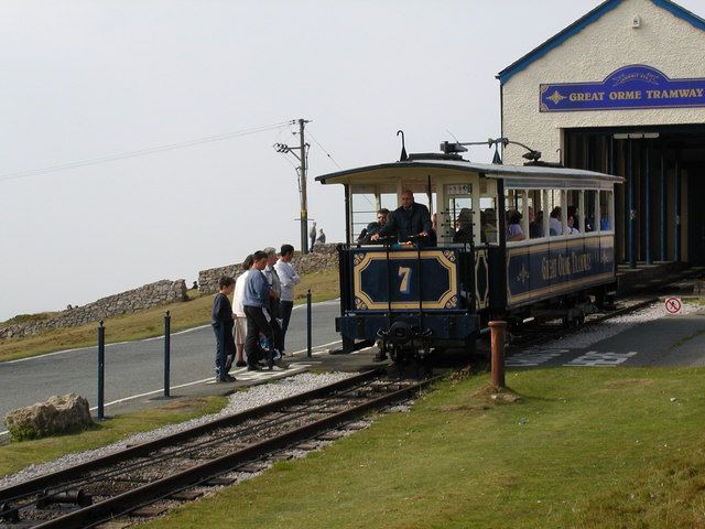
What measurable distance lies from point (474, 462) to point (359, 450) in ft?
5.25

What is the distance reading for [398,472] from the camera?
1095cm

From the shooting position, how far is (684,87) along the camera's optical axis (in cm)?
3231

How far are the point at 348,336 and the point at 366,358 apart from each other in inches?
77.7

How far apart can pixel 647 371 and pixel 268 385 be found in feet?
15.8

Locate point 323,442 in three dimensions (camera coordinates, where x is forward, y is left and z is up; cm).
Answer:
(1298, 28, -174)

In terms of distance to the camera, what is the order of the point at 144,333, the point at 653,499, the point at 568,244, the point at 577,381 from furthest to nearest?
the point at 144,333 > the point at 568,244 > the point at 577,381 > the point at 653,499

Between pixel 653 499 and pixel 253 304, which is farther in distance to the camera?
pixel 253 304

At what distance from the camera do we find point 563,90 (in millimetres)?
33094

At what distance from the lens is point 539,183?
2062 centimetres

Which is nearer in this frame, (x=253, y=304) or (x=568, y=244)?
(x=253, y=304)

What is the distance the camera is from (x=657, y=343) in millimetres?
20172

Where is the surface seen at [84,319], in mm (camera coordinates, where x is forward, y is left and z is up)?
(53469, 10778, -2191)

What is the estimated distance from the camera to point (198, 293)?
52875 millimetres

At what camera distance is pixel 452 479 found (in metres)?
10.4

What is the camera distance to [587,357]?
18594mm

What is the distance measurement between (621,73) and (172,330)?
12817 millimetres

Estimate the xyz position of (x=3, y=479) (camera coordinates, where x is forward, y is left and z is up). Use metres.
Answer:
(11.54, 3.02, -1.87)

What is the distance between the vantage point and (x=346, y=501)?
994cm

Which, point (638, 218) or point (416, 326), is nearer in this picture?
point (416, 326)

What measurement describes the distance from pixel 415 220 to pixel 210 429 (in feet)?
17.8

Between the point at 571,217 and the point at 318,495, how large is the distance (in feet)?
45.1

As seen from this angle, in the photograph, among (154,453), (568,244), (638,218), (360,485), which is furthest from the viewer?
(638,218)
